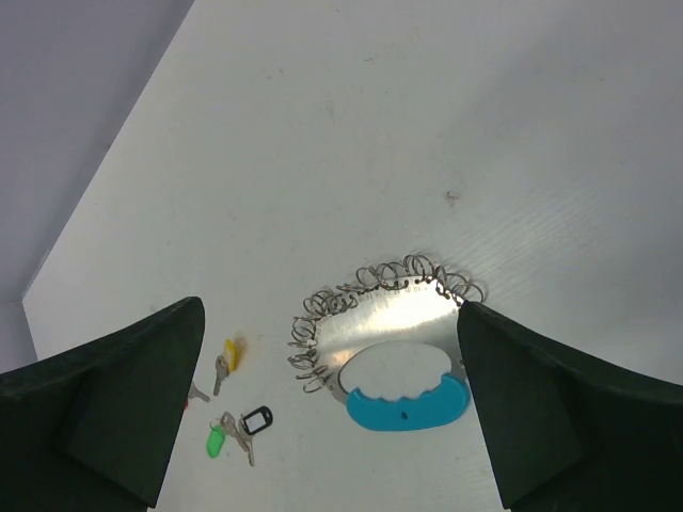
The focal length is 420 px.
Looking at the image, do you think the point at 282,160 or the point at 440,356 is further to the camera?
the point at 282,160

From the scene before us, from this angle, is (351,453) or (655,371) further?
(351,453)

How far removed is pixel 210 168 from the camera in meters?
0.485

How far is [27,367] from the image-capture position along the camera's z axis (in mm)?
83

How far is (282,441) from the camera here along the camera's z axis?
43.6 centimetres

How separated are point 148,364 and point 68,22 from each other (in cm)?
52.4

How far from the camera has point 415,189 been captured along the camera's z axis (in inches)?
12.97

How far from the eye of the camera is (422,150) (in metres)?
0.325

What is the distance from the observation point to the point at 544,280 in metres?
0.275

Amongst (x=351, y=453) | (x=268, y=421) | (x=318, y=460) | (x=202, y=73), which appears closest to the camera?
(x=351, y=453)

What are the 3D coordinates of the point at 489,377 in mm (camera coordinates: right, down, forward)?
(42, 35, 118)

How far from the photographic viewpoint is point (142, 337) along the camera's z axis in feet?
0.333

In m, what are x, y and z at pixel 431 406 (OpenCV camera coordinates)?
(0.072, 0.119, 0.327)

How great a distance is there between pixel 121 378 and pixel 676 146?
0.287m

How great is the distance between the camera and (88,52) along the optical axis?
502mm

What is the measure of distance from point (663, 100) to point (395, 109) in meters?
0.174

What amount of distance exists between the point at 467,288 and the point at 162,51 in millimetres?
496
